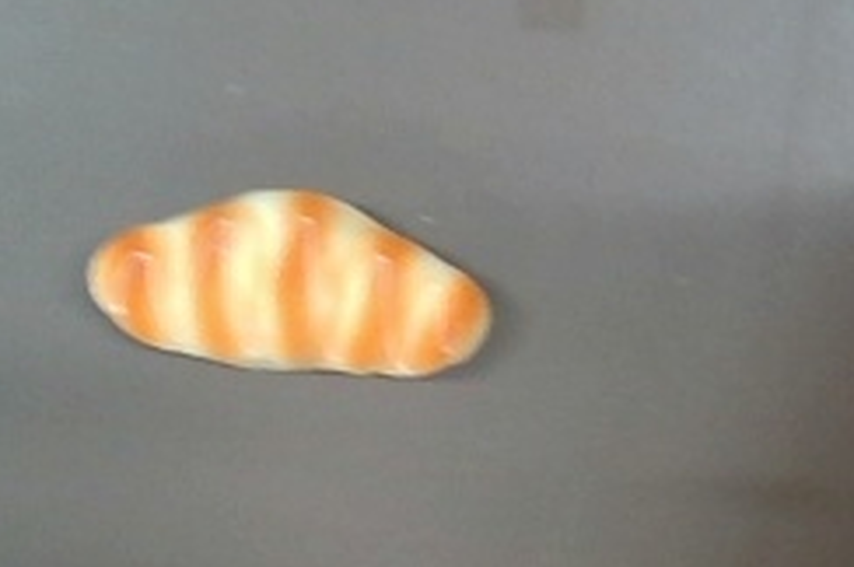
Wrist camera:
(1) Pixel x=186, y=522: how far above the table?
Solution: 0 mm
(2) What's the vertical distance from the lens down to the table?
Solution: 508 mm
